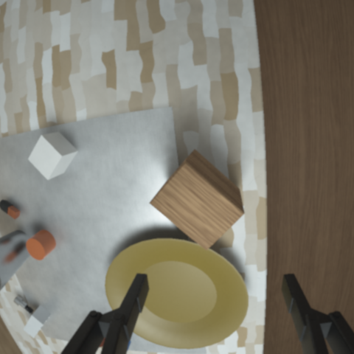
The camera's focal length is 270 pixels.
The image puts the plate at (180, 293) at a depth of 0.349 m.
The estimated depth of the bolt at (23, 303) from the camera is 0.410 m.
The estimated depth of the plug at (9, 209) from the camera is 0.355 m.
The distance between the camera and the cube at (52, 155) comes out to 0.293 m.
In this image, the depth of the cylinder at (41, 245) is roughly 0.339 m.
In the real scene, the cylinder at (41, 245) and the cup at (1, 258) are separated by 0.061 m, point to point.
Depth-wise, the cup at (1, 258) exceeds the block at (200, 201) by 0.071 m.
